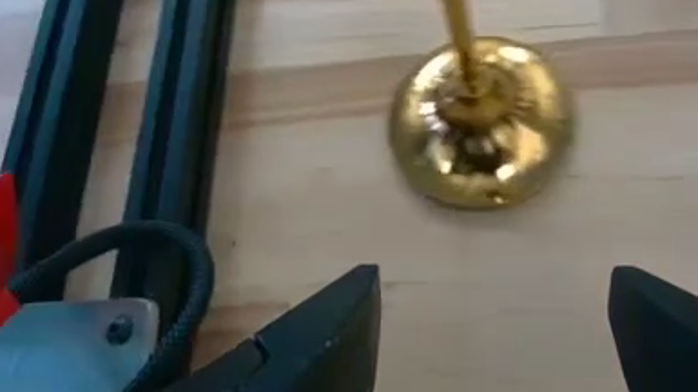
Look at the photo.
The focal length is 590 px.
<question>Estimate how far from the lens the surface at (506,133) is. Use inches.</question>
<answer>7.6</answer>
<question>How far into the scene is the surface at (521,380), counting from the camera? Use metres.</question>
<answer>0.179</answer>
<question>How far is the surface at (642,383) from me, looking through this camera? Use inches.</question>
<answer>3.4</answer>
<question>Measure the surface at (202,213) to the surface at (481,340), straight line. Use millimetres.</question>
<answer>112</answer>
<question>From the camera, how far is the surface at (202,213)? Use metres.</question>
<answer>0.228</answer>
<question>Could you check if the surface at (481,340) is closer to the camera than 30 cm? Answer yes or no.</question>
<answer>Yes</answer>
